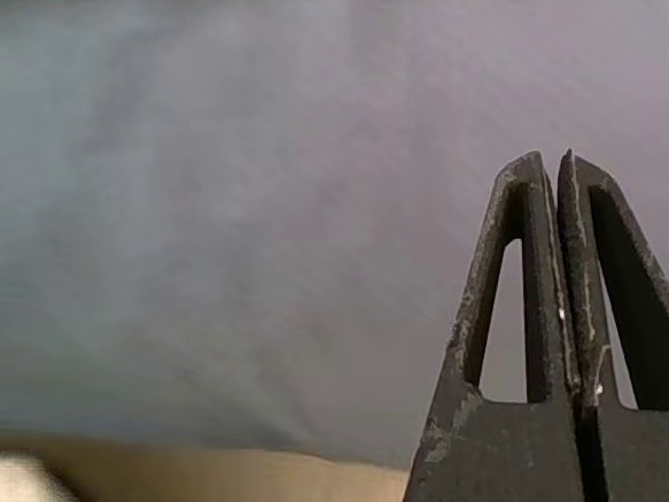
(1) Is the distance from the camera to pixel (226, 433) smaller than the distance from the camera to pixel (434, 144)? Write 1 for yes and 0 for no.
Solution: 0
(2) Estimate the camera's range to pixel (186, 112).
Solution: 27.8 centimetres
(3) What's the distance to pixel (36, 329) from the camera position?
Solution: 33.4 centimetres
(4) Which of pixel (15, 82) and pixel (664, 371) is at the greater distance from the camera?
Solution: Pixel (15, 82)
